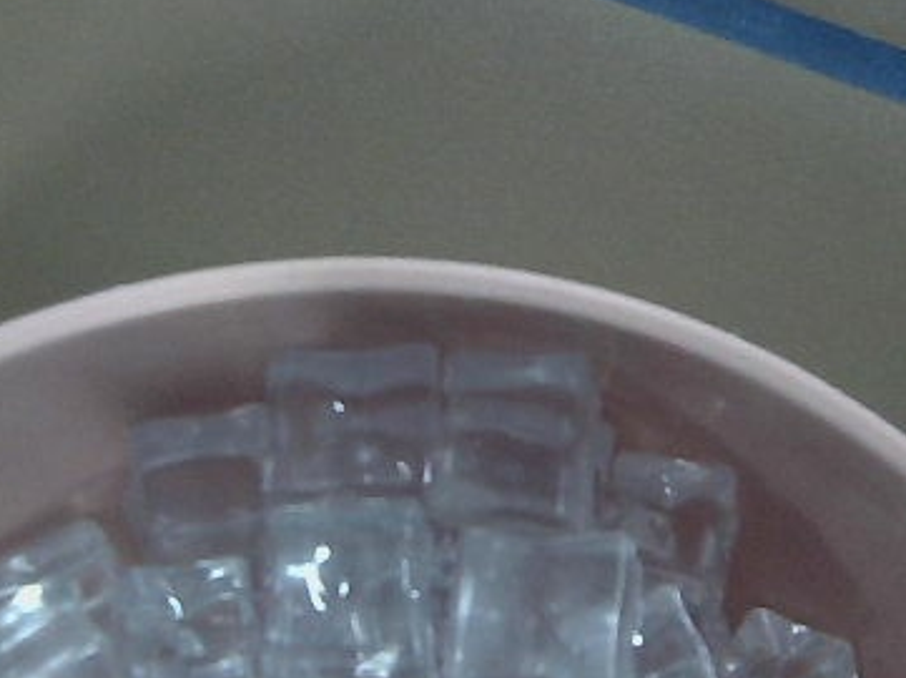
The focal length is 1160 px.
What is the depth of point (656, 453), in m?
0.171
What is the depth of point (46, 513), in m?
0.173
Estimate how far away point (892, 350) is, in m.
0.225
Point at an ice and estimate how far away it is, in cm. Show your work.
Position in the image: (194, 498)
Edges: (193, 418), (209, 556)
Apparent size = sqrt((209 - 193)**2 + (556 - 418)**2) = 139 px
Actual size ~ 2.0 cm
Depth = focal length * actual size / apparent size = 1160 * 2.0 / 139 = 16.7 cm
